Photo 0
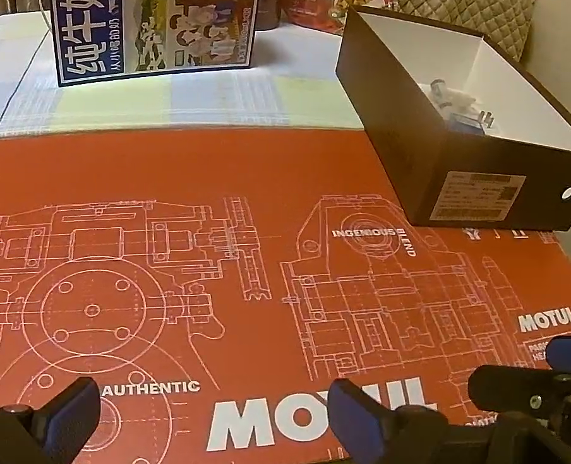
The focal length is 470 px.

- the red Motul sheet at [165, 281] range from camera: 372 mm
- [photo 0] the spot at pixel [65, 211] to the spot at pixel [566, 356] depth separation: 197 mm
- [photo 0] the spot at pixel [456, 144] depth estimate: 407 mm
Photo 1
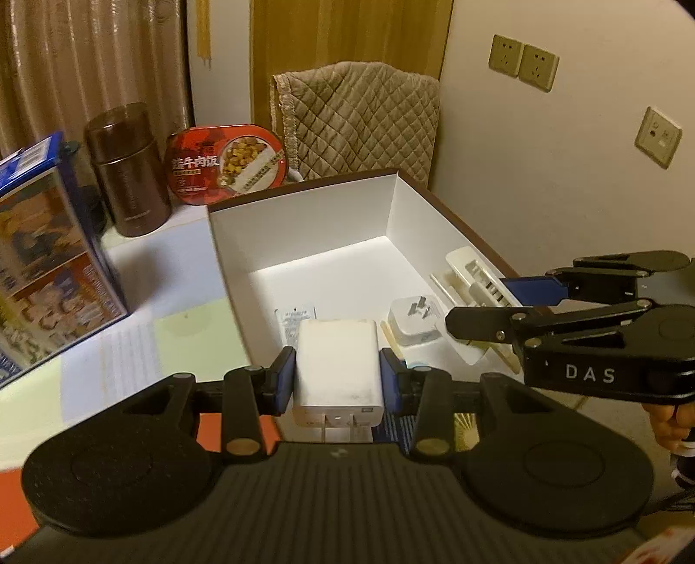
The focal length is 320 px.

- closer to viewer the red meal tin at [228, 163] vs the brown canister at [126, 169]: the brown canister
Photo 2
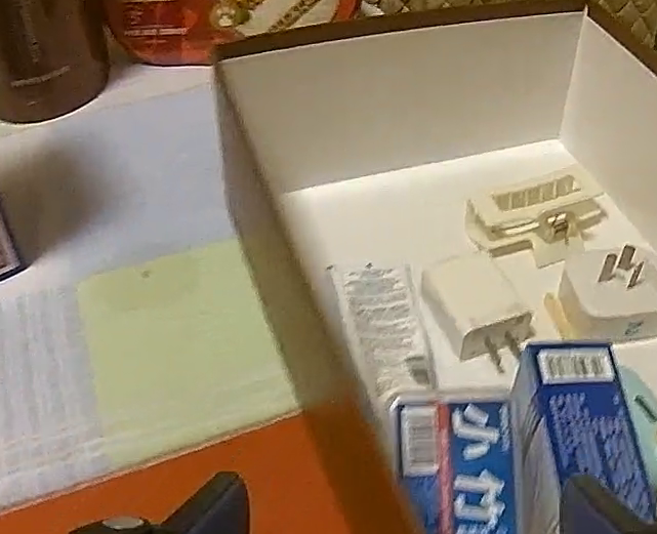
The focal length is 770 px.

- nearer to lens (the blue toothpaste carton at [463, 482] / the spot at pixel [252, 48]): the blue toothpaste carton at [463, 482]
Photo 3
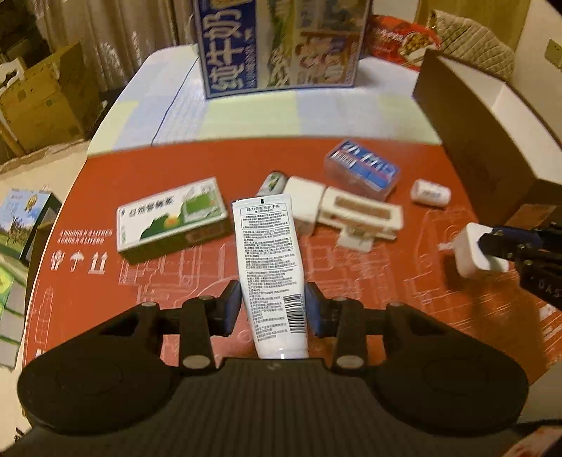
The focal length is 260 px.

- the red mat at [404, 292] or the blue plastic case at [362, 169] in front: the red mat
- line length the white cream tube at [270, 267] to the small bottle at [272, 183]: 134 mm
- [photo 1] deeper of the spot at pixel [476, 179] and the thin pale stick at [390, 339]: the spot at pixel [476, 179]
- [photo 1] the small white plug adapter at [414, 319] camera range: 341 mm
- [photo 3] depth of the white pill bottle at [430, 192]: 272 mm
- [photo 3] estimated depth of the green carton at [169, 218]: 239 mm
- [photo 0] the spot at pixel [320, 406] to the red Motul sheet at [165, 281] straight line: 159 mm
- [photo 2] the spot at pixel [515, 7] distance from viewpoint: 442 mm
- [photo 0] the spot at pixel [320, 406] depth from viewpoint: 318 mm
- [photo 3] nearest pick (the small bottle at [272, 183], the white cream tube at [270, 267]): the white cream tube
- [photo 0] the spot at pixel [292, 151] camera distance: 538 mm
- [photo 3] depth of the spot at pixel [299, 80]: 409 mm
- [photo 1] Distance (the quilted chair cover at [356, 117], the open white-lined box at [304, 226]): 341 mm
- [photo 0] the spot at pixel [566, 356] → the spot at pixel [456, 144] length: 241 mm
